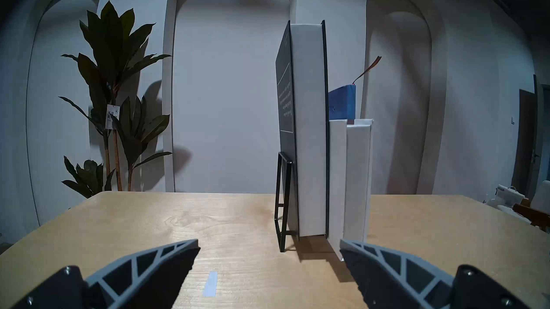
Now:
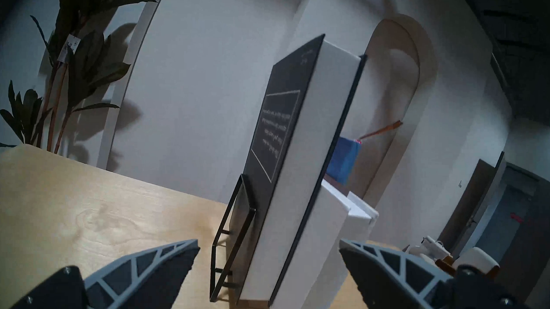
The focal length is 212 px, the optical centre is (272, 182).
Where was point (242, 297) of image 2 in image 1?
[301, 235]
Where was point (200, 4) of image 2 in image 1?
[207, 44]
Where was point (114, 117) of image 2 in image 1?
[169, 162]
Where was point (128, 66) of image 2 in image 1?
[167, 116]
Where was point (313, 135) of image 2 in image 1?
[308, 88]
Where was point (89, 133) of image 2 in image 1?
[153, 181]
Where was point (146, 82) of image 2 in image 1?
[186, 126]
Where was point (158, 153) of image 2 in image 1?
[215, 182]
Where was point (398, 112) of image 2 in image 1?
[424, 69]
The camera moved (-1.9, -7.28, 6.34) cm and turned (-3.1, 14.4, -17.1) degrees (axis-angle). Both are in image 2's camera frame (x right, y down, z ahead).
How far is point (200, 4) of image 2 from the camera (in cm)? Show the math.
Match in image 1: (207, 44)
Lens distortion: too large to triangulate
Depth by eye ≈ 110.7 cm
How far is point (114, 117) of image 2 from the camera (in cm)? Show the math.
Match in image 1: (169, 162)
Lens distortion: too large to triangulate
Depth by eye ≈ 112.6 cm
